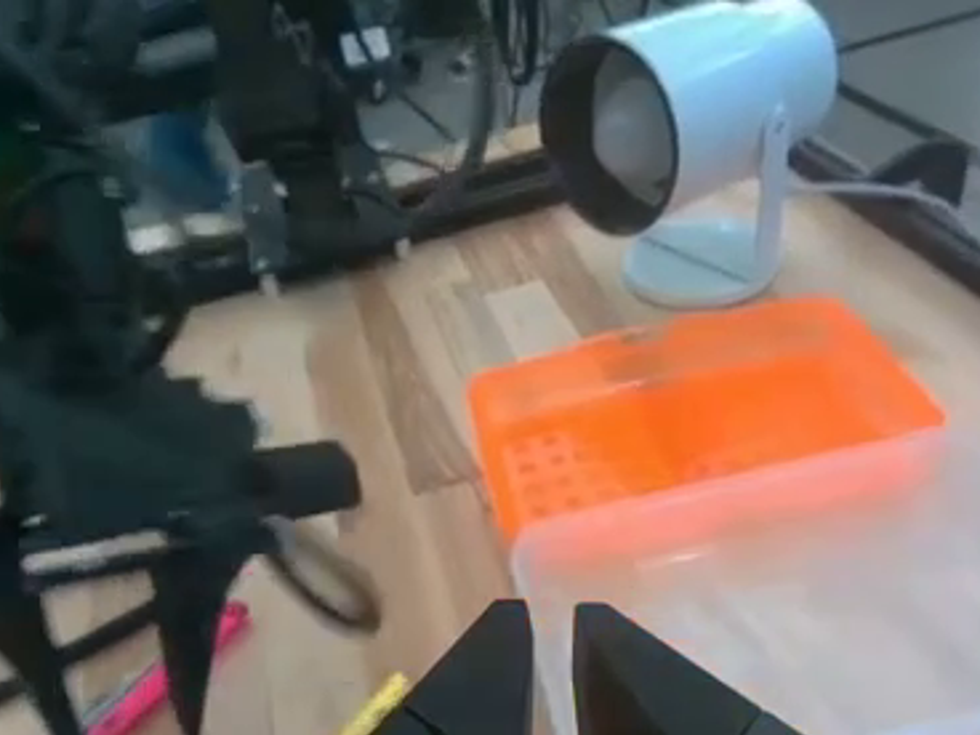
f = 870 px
Move the jaws to point at the pink highlighter: how far each way? Answer in a sentence.
=> Move 0.174 m to the left and 0.183 m down.
